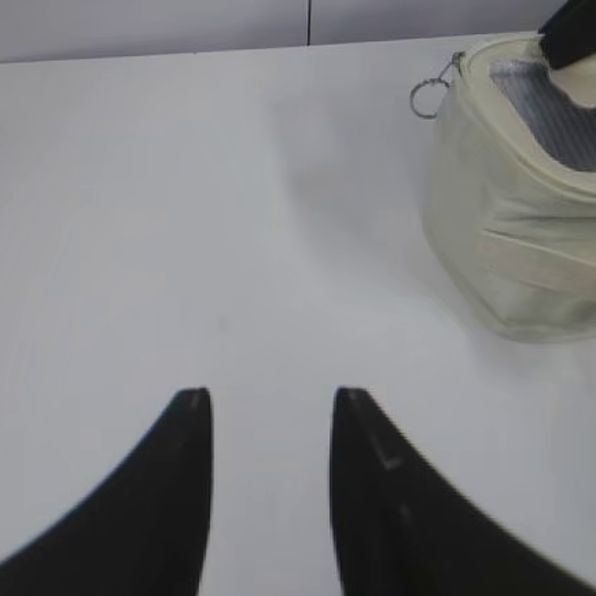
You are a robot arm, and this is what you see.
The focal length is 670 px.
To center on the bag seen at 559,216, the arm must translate right.
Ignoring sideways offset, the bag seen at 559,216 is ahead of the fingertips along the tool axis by 26 cm.
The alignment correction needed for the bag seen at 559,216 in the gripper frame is 16 cm to the right and 4 cm down.
